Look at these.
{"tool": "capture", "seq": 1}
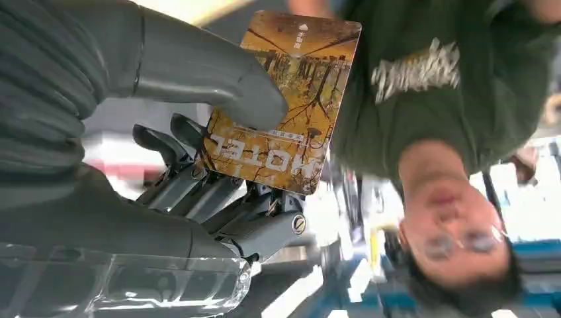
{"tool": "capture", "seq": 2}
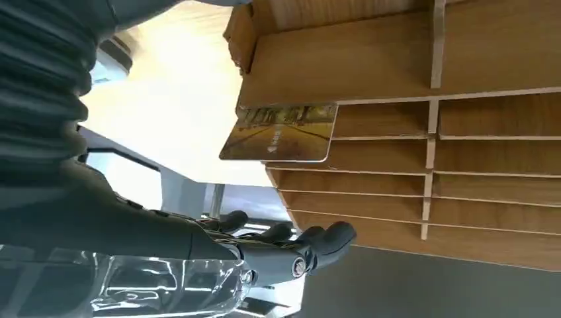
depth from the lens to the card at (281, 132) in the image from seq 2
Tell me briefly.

Maybe 0.14 meters.

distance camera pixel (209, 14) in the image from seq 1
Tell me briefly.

Depth: 0.54 meters.

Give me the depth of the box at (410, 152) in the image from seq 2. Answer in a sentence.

It's about 0.16 meters away.

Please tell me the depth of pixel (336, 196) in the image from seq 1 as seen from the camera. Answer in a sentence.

It's roughly 2.03 meters from the lens.

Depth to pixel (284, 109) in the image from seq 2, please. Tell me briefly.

Approximately 0.15 meters.

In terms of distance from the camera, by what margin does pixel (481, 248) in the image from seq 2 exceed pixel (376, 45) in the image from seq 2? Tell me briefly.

Around 0.05 meters, I think.

